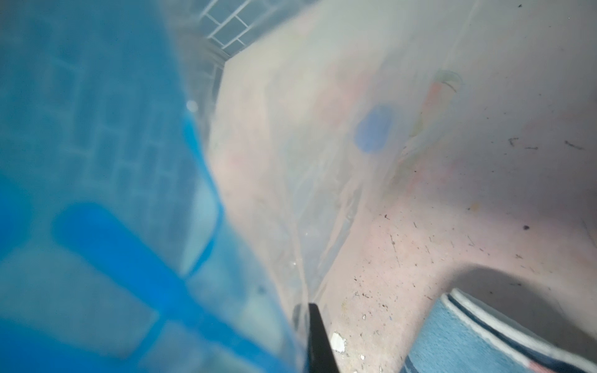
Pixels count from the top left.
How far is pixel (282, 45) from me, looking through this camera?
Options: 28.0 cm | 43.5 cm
43.5 cm
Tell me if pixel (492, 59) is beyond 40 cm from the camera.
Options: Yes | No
No
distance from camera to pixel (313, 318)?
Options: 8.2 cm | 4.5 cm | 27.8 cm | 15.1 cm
8.2 cm
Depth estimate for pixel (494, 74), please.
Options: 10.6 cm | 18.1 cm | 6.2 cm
18.1 cm
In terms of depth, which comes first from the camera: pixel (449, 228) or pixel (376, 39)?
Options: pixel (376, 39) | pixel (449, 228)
pixel (449, 228)
